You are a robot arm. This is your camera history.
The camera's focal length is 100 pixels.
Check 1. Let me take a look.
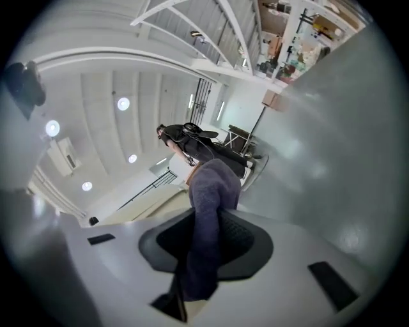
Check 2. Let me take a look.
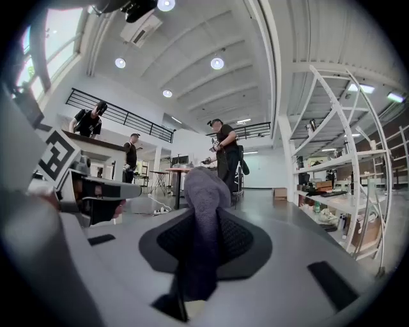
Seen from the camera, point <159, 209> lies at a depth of 152cm.
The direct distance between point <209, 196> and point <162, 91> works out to 756cm.
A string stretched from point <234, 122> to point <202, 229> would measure 863cm.
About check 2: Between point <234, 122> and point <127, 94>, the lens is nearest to point <127, 94>.
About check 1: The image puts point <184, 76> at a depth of 496cm.
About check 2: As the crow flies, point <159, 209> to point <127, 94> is 615cm.
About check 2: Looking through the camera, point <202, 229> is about 9cm away.
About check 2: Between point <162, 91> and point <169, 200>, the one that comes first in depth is point <169, 200>.
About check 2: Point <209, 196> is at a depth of 10cm.
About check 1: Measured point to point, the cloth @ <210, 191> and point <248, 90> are 590cm apart.
